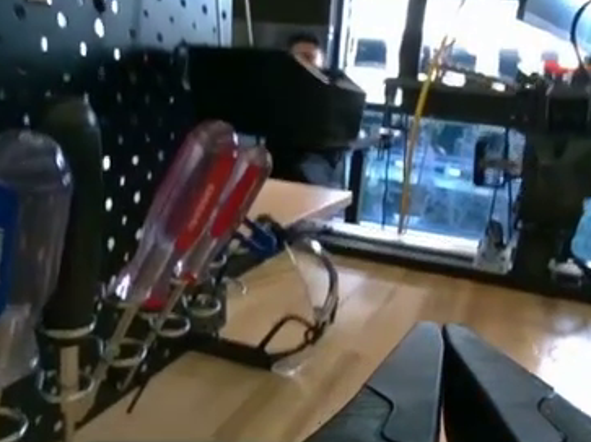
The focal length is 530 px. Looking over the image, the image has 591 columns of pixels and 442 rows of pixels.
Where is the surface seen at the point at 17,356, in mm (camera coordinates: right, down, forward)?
(-118, 59, 243)

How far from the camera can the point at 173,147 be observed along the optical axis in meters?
0.398

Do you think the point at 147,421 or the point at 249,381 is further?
the point at 249,381

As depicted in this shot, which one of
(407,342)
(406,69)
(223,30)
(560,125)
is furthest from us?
(406,69)

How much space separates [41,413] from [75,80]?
19.0 centimetres

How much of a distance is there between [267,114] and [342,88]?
0.056 m

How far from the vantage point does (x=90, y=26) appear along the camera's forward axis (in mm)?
320

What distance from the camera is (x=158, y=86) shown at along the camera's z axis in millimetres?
378

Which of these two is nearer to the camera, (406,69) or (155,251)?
(155,251)

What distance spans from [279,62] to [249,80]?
2.7 cm

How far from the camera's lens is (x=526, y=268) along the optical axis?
27.36 inches

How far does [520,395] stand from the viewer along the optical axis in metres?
0.066

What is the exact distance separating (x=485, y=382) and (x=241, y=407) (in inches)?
14.42

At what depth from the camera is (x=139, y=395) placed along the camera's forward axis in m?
0.418

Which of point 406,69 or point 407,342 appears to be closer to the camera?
point 407,342

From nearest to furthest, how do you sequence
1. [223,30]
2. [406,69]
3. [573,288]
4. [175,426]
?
[175,426] < [223,30] < [573,288] < [406,69]

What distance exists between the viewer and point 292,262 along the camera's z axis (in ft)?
2.393

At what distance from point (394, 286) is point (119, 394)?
368 mm

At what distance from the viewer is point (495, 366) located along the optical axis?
0.076m

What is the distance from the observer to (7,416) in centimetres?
29.5

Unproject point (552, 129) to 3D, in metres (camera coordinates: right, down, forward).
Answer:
(0.260, -0.094, 0.506)

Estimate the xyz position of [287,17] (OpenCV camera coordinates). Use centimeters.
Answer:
(-3.4, -125.9, 337.6)

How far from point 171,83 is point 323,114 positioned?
4.27 inches
